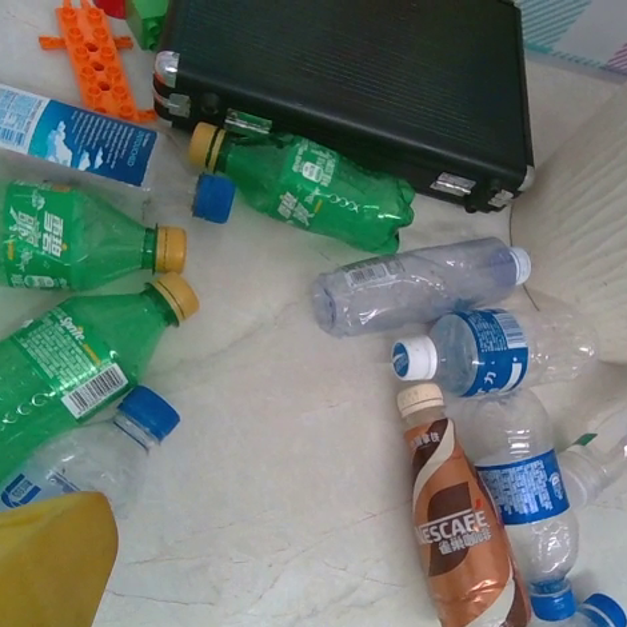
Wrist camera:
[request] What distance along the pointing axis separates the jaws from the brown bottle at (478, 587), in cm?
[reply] 14.3cm
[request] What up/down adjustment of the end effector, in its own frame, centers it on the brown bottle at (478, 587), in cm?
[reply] down by 20.9cm
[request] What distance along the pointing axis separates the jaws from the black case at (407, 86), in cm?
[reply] 37.6cm
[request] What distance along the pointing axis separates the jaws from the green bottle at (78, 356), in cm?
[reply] 16.2cm
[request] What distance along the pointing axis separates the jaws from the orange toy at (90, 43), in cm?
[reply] 34.5cm
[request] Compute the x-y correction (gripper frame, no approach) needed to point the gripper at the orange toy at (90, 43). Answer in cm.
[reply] left by 19.7cm, up by 8.9cm
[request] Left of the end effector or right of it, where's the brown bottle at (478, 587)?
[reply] right
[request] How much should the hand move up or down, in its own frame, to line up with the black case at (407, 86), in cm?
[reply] up by 5.9cm
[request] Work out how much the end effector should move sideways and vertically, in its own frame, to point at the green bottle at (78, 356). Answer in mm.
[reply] left by 149mm, down by 60mm
